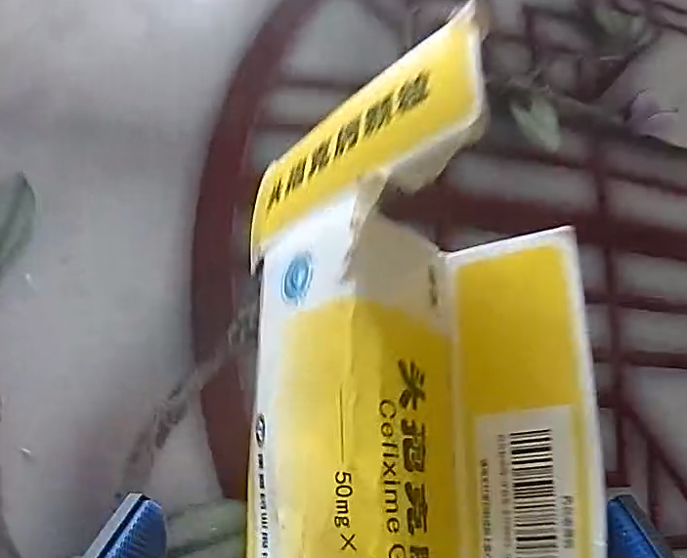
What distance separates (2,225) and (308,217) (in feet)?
0.30

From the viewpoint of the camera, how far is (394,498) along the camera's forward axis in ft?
0.29

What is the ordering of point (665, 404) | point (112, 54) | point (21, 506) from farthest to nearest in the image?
point (112, 54) > point (665, 404) > point (21, 506)

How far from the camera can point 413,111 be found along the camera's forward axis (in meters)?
0.10

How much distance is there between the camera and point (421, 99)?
99 mm

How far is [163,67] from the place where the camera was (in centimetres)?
16.6

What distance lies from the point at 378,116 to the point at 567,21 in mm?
130

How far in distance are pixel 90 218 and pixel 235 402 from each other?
0.06 meters

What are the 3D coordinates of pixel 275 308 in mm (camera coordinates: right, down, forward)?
(-12, 5, 108)

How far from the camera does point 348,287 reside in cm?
10.0

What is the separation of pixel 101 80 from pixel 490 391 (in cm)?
14.0

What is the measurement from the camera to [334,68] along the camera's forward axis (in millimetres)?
172

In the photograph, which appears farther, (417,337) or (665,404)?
(665,404)

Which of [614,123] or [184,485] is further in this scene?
[614,123]

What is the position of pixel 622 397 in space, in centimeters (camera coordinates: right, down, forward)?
(7.3, 3.0, 14.4)

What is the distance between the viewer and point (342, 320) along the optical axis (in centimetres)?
9.8

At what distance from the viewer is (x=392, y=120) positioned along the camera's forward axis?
4.06 inches

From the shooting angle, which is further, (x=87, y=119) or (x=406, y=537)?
(x=87, y=119)

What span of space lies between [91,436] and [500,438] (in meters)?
0.09

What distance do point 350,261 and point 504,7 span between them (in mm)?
141

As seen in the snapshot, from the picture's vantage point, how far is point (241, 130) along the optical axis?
16.0cm

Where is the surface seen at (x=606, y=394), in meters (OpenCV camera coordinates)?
(0.068, 0.029, 0.144)

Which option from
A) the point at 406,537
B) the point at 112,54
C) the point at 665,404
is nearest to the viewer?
the point at 406,537
